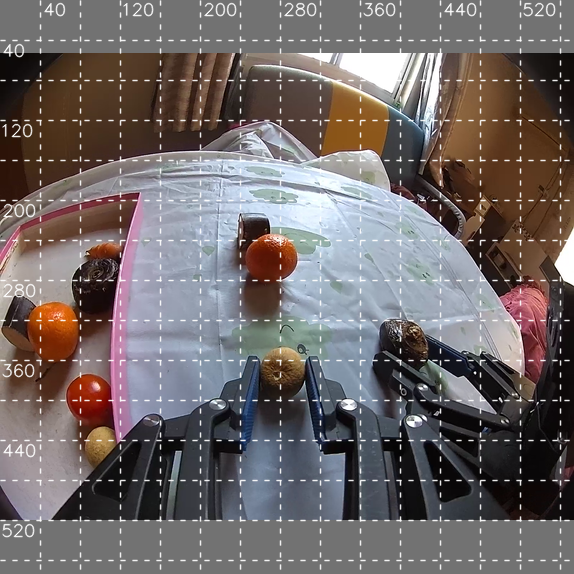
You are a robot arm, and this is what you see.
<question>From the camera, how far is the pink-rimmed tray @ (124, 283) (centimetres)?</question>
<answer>12.0</answer>
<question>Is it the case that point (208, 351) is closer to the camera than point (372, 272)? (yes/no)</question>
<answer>Yes.</answer>
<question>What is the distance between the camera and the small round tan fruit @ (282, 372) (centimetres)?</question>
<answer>11.0</answer>
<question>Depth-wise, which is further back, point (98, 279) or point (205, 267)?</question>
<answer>point (205, 267)</answer>
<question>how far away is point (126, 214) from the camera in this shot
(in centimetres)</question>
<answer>17.5</answer>
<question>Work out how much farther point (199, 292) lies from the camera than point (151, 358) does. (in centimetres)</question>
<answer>4.0</answer>
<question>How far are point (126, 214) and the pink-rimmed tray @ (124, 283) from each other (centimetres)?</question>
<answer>11.3</answer>
